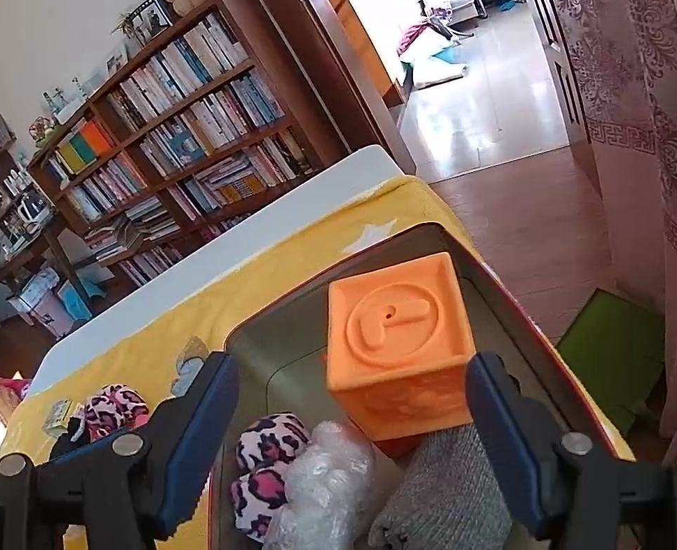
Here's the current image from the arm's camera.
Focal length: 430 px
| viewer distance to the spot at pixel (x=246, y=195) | 5.8 feet |
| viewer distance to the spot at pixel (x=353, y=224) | 1.5 feet |
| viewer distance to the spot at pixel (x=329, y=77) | 4.8 feet |
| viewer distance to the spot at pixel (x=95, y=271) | 9.0 feet |
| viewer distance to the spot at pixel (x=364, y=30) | 7.7 feet |
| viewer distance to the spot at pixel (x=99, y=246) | 7.1 feet |
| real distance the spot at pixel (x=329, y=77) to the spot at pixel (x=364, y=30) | 3.9 feet |
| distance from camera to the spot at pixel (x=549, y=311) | 3.4 feet |
